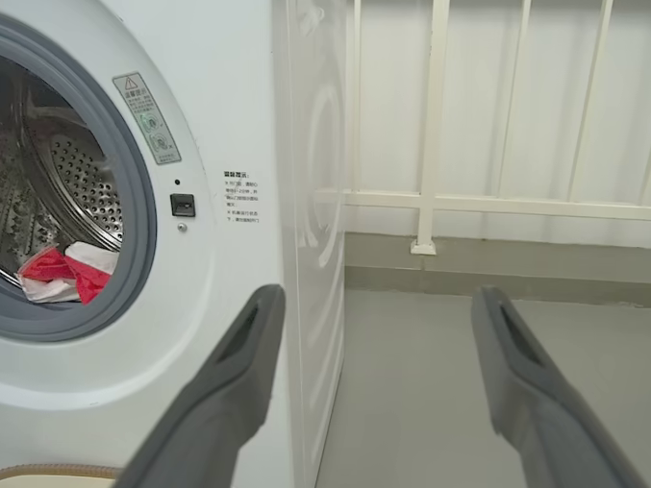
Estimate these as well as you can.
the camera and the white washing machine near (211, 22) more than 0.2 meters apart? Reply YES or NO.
YES
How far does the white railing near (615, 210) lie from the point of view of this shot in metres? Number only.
1.29
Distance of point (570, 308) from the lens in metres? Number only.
1.22
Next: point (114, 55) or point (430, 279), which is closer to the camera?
point (114, 55)
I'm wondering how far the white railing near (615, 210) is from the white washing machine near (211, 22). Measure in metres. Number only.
1.30
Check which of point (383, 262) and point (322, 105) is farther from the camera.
point (383, 262)
